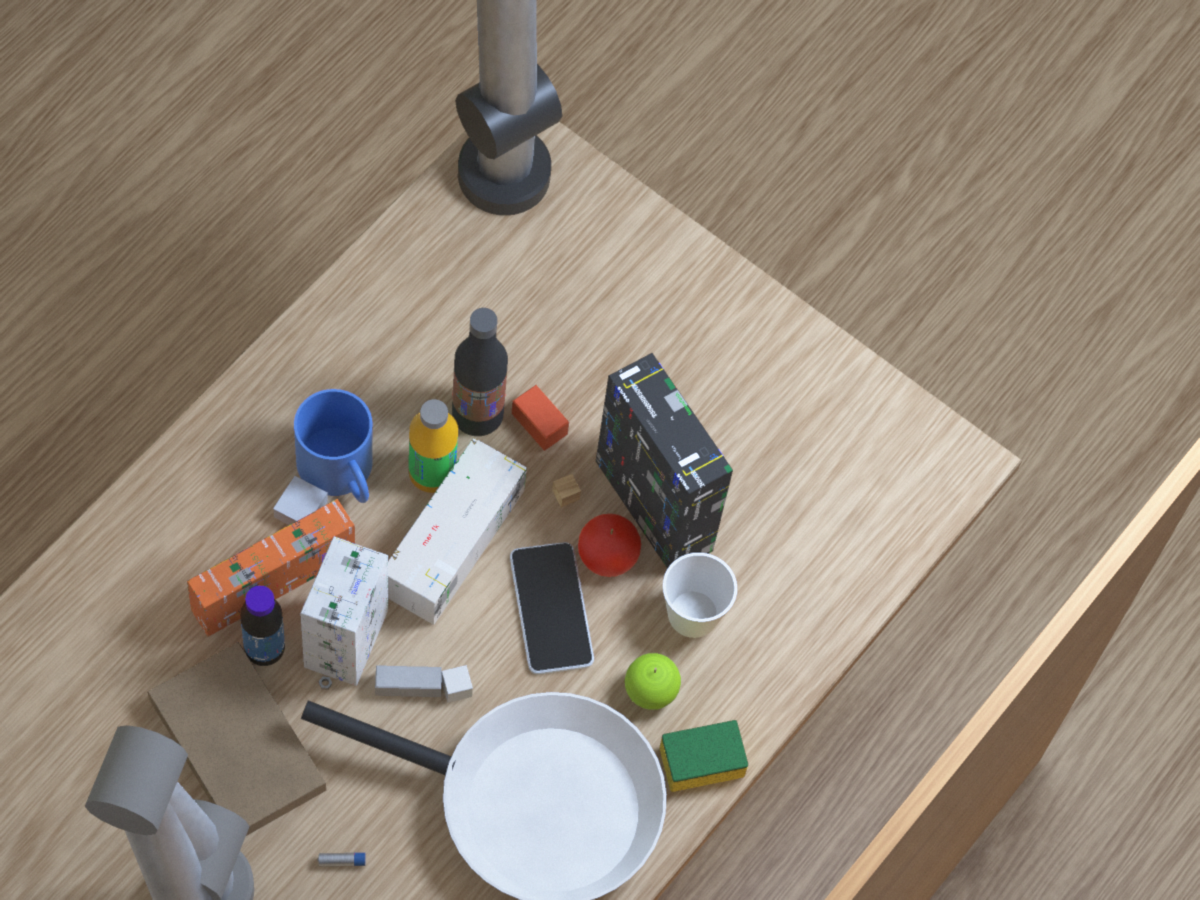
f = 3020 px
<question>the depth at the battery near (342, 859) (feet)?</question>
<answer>10.6 feet</answer>
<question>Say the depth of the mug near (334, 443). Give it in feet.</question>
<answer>11.3 feet</answer>
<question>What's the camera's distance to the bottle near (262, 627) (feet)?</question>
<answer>10.6 feet</answer>
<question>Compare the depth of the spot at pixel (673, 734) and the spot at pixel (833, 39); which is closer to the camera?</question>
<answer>the spot at pixel (673, 734)</answer>
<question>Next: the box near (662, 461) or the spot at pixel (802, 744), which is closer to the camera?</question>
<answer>the box near (662, 461)</answer>
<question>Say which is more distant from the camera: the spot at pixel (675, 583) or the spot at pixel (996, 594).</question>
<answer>the spot at pixel (996, 594)</answer>
